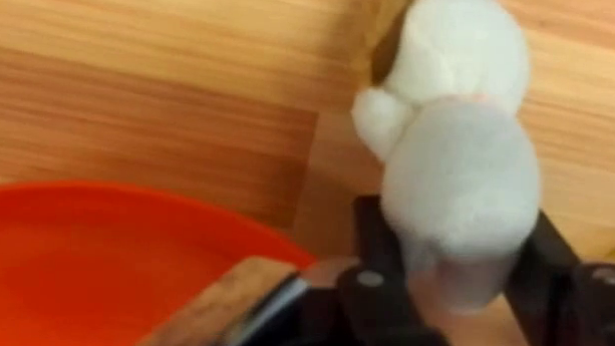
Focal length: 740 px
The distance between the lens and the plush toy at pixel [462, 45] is 156 millimetres.
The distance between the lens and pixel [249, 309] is 117 millimetres.
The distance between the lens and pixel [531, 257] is 144 millimetres.
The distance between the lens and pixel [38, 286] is 179 millimetres.
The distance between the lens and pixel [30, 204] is 168 millimetres.
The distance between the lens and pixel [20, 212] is 171 millimetres.
